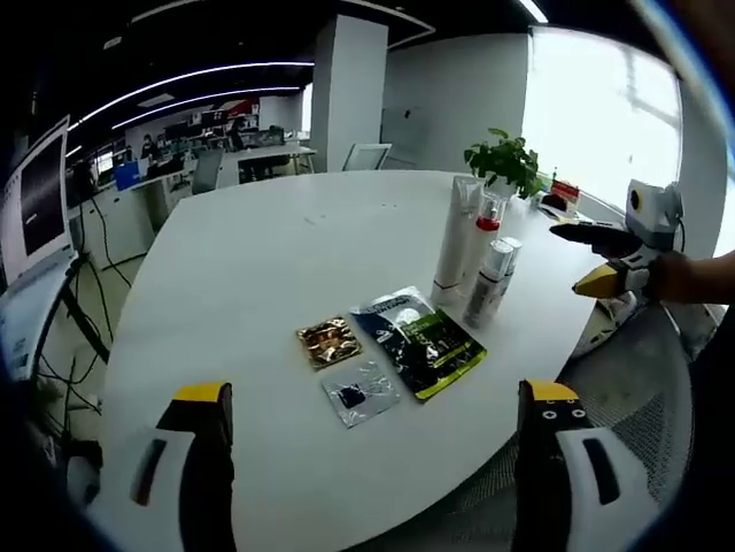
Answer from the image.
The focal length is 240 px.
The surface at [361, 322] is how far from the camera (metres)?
0.31

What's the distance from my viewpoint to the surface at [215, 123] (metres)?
3.46

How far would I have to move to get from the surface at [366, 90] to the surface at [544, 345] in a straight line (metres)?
3.21

